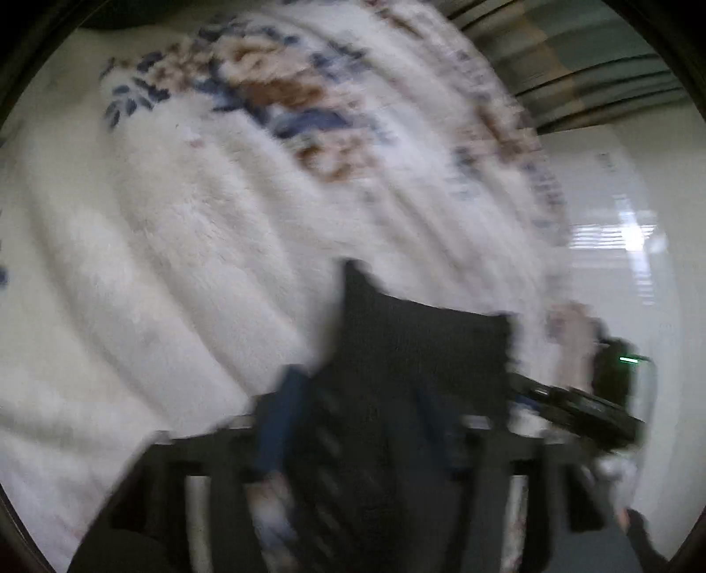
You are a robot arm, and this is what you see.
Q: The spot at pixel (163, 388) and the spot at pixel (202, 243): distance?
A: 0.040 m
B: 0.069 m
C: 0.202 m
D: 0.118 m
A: B
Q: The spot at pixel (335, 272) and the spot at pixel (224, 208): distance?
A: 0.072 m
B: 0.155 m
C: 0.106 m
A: A
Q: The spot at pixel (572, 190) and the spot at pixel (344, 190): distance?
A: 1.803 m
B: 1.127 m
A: B
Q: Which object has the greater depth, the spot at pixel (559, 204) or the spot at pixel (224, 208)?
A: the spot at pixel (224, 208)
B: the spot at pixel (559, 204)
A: B
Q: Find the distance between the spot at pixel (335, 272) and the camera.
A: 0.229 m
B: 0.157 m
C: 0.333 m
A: B
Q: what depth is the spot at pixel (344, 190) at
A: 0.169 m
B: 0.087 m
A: A
